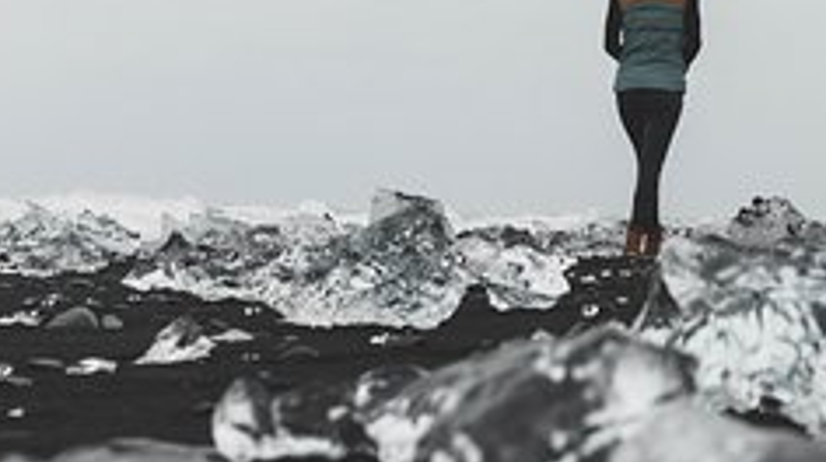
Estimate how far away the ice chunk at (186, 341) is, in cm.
363.9
